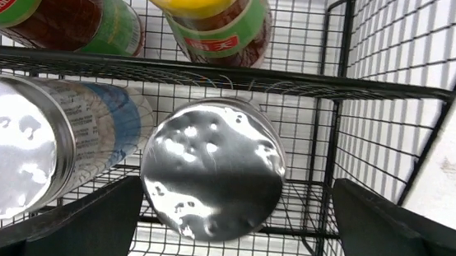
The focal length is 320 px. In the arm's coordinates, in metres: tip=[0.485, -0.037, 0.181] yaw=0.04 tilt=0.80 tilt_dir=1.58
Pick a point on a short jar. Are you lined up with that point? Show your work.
Short jar: pixel (214, 170)
Going straight down, the gripper lands at: (237, 183)
Offset right in the picture ≈ -0.009 m
Offset up in the picture ≈ 0.010 m
Picture right, in the arm's axes = (cos(yaw), sin(yaw)) = (cos(0.04), sin(0.04)) = (0.999, 0.040)
Picture up, in the arm's axes = (-sin(yaw), cos(yaw)) = (-0.040, 0.999)
Move = offset right × picture right + offset up × picture up = -0.009 × (0.999, 0.040) + 0.010 × (-0.040, 0.999) = (-0.009, 0.010) m
Target = tip + move = (0.485, -0.037) + (-0.009, 0.010) = (0.476, -0.027) m
Distance to move = √((-0.009)² + 0.010²) = 0.013 m
Lined up (within 0.02 m)? 0.013 < 0.02, so yes
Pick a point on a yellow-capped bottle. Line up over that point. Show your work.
Yellow-capped bottle: pixel (207, 2)
Going straight down, the gripper lands at: (237, 183)
Offset right in the picture ≈ -0.008 m
Offset up in the picture ≈ 0.058 m
Picture right, in the arm's axes = (cos(yaw), sin(yaw)) = (cos(0.04), sin(0.04)) = (0.999, 0.040)
Picture up, in the arm's axes = (-sin(yaw), cos(yaw)) = (-0.040, 0.999)
Move = offset right × picture right + offset up × picture up = -0.008 × (0.999, 0.040) + 0.058 × (-0.040, 0.999) = (-0.010, 0.058) m
Target = tip + move = (0.485, -0.037) + (-0.010, 0.058) = (0.475, 0.021) m
Distance to move = √((-0.010)² + 0.058²) = 0.059 m
Lined up before the move (within 0.02 m)? 0.059 ≥ 0.02, so no
